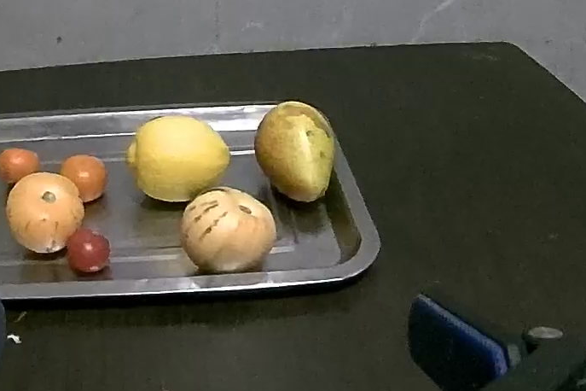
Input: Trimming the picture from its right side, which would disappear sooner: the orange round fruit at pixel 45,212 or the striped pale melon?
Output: The striped pale melon
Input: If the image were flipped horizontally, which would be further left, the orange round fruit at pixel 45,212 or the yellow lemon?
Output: The yellow lemon
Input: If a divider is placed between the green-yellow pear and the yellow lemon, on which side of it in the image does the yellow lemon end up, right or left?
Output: Left
